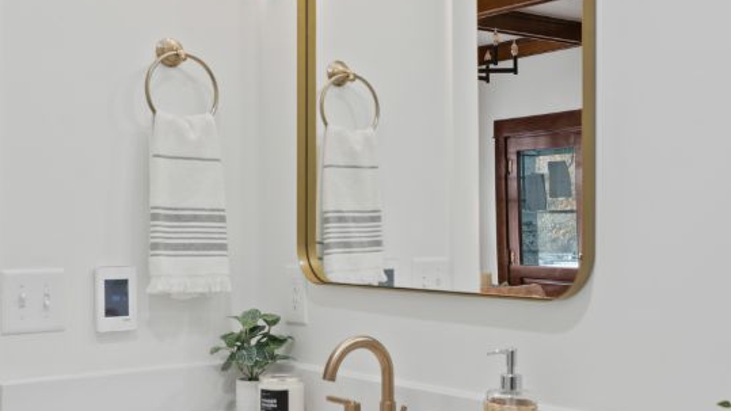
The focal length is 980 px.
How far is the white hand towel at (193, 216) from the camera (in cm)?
199.2
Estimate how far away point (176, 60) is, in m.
2.021
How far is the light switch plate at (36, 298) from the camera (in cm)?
184.8
